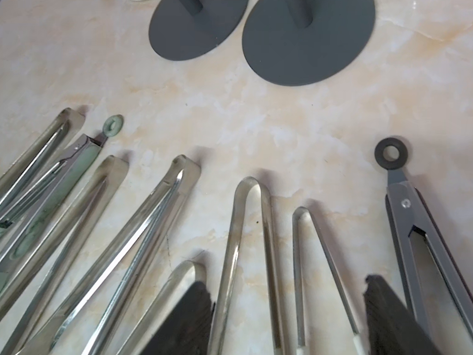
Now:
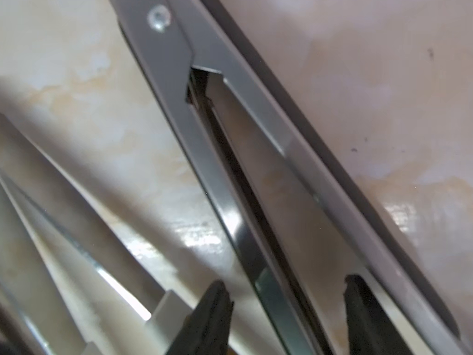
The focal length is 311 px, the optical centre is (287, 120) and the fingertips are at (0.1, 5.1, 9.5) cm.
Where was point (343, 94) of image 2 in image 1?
out of view
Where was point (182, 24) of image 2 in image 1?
[412, 208]
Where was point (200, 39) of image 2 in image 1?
[419, 216]
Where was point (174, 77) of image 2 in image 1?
[405, 227]
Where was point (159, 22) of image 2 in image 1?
[405, 204]
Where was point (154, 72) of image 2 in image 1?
[397, 222]
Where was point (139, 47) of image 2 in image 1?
[394, 211]
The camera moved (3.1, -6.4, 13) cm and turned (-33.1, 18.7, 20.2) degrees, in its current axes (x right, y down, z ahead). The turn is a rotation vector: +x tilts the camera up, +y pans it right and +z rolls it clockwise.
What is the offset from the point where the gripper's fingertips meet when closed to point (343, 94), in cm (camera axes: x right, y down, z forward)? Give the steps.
In image 1: out of view, so can't triangulate
Depth by eye ≈ 9.2 cm
Right of the camera = (x − centre x) × depth ÷ focal length = (343 − 287) × 9.2 ÷ 311 = 1.7 cm
Down from the camera = (y − centre y) × depth ÷ focal length = (94 − 120) × 9.2 ÷ 311 = -0.8 cm
Offset = (right, down, depth) − fingertips = (1.7, -0.8, 9.2) − (0.1, 5.1, 9.5) = (1.6, -5.9, -0.3) cm
Between the fingers? no
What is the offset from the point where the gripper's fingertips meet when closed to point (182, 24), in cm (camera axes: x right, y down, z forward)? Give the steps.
In image 1: (412, 208)
Lens distortion: small
Corrected for the turn = (412, 208) rotated by (33.1, -18.7, -20.2) degrees = (296, -4)
Disparity in x = 296 − 182 = 114 px
Pixels from centre = 296 − 287 = 9 px
Depth = (focal length × move right − pixels from centre × move ahead) ÷ disparity = (311 × 3.1 − 9 × 13) ÷ 114 = (964.1 − 117) ÷ 114 = 847.1 ÷ 114 = 7.4 cm
Right of the camera ≈ -2.5 cm
Down from the camera ≈ -2.1 cm
Offset = (right, down, depth) − fingertips = (-2.5, -2.1, 7.4) − (0.1, 5.1, 9.5) = (-2.6, -7.2, -2.1) cm
Between the fingers? no
